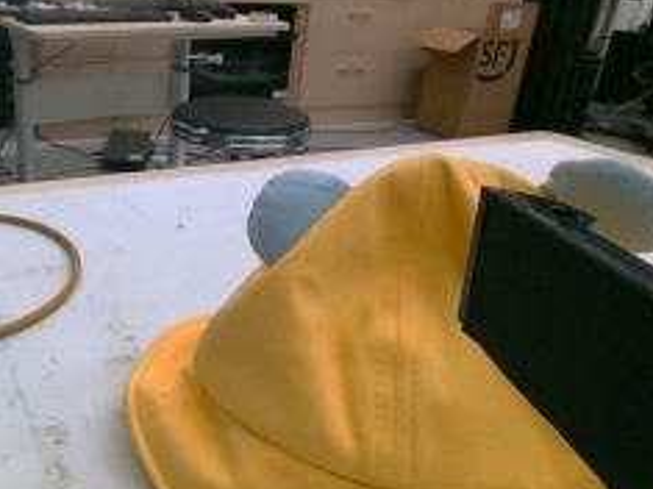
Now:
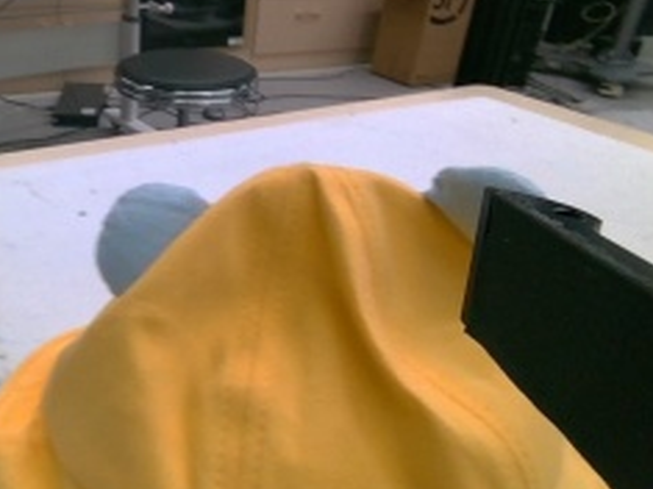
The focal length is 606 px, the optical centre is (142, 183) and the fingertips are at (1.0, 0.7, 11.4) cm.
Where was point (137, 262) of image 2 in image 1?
[290, 233]
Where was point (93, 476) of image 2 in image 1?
[256, 415]
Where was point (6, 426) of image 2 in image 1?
[157, 384]
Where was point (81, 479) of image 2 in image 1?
[243, 418]
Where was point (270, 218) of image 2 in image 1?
[406, 199]
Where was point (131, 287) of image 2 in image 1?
[287, 253]
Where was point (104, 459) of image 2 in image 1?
[267, 399]
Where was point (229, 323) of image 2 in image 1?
[371, 290]
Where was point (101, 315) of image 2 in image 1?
[258, 278]
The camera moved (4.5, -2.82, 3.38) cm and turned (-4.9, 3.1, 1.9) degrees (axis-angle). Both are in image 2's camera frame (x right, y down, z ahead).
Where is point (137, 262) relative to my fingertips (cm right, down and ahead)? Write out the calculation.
In image 1: (290, 233)
Lens distortion: small
With the camera's turn undone = (290, 233) rotated by (4.9, -3.1, -1.9) degrees = (256, 176)
Disparity in x = 256 - 137 = 119 px
Pixels from centre = 256 - 142 = 114 px
Depth = (focal length * move right - pixels from centre * move ahead) / disparity = (606 * 4.5 - 114 * 3.38) / 119 = (2727 - 385.32) / 119 = 2341.68 / 119 = 19.7 cm
Right of the camera = (x - centre x) * depth / focal length = (137 - 142) * 19.7 / 606 = -0.2 cm
Down from the camera = (y - centre y) * depth / focal length = (262 - 183) * 19.7 / 606 = 2.6 cm
Offset = (right, down, depth) - fingertips = (-0.2, 2.6, 19.7) - (1.0, 0.7, 11.4) = (-1.2, 1.9, 8.3) cm
Between the fingers? no
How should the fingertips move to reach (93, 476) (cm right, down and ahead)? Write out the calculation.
In image 1: (256, 415)
Lens distortion: small
With the camera's turn undone = (256, 415) rotated by (4.9, -3.1, -1.9) degrees = (226, 352)
Disparity in x = 226 - 93 = 133 px
Pixels from centre = 226 - 142 = 84 px
Depth = (focal length * move right - pixels from centre * move ahead) / disparity = (606 * 4.5 - 84 * 3.38) / 133 = (2727 - 283.92) / 133 = 2443.08 / 133 = 18.4 cm
Right of the camera = (x - centre x) * depth / focal length = (93 - 142) * 18.4 / 606 = -1.5 cm
Down from the camera = (y - centre y) * depth / focal length = (476 - 183) * 18.4 / 606 = 8.9 cm
Offset = (right, down, depth) - fingertips = (-1.5, 8.9, 18.4) - (1.0, 0.7, 11.4) = (-2.5, 8.2, 7.0) cm
Between the fingers? no
